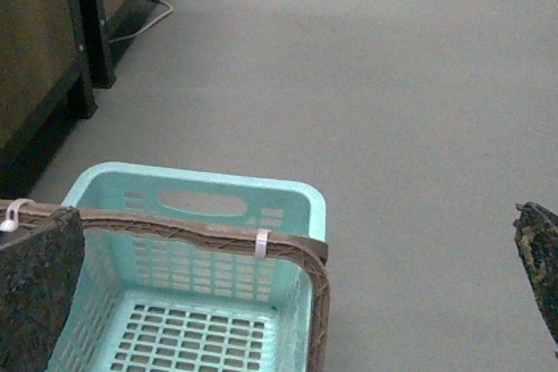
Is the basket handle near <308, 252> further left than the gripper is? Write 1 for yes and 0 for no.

0

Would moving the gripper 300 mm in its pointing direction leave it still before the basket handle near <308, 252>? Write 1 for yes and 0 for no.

0

